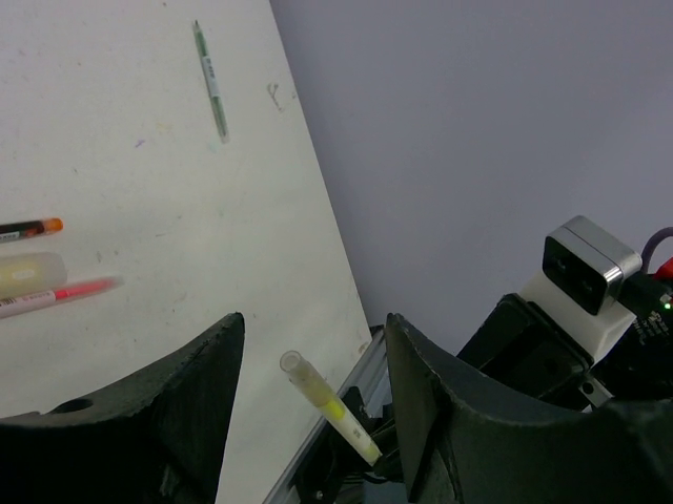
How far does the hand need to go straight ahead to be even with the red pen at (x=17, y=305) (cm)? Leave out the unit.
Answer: 5.7
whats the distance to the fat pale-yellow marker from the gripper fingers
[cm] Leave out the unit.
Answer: 7.6
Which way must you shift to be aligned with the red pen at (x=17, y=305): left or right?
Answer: left
